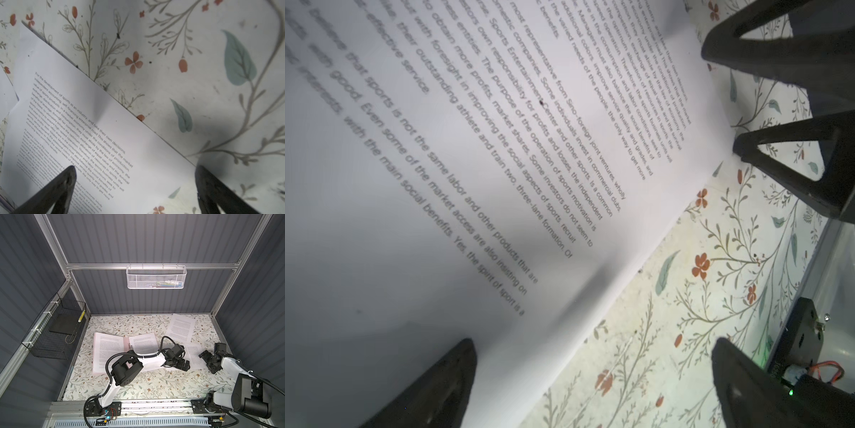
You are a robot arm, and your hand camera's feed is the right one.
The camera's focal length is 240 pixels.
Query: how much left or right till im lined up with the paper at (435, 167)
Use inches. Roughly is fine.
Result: From here, 2 in to the left.
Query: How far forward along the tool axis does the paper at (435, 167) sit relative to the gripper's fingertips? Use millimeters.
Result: 28 mm from the fingertips.
